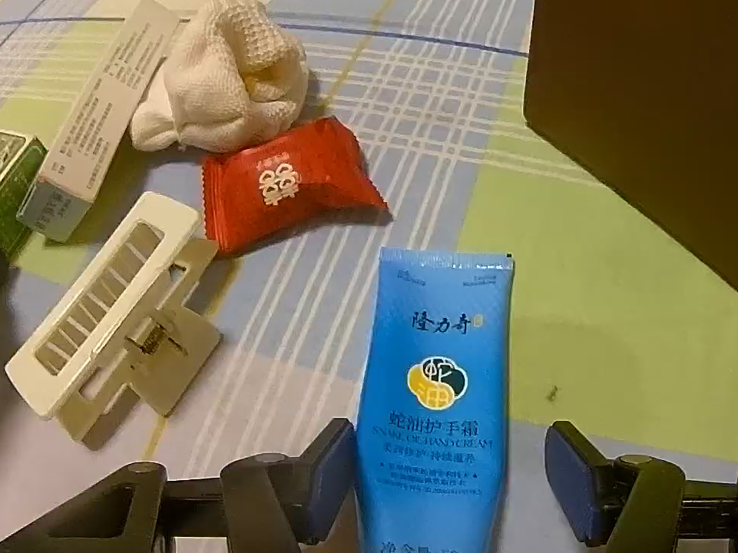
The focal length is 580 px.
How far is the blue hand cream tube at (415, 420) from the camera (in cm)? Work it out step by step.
Real span ≈ 3.6 cm
Opposite edges: (358, 418), (506, 424)
Span in pixels = √((506 - 358)² + (424 - 418)²) = 148 px
Depth = focal length · real span / span in pixels = 580 · 3.6 / 148 = 14.1 cm
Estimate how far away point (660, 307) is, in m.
0.192
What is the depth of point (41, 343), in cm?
15.3
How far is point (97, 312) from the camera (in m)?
0.162
